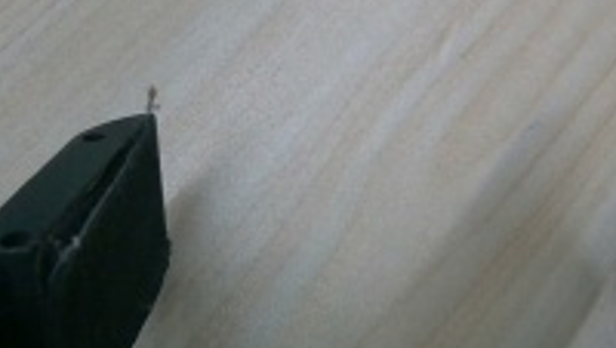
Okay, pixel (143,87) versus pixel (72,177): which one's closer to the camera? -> pixel (72,177)
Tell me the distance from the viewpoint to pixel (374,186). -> 4.5in
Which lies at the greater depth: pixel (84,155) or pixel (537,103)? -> pixel (537,103)
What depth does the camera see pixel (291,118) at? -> 4.7in
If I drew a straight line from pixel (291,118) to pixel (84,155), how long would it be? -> 1.8in
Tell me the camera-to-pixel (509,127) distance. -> 4.7in
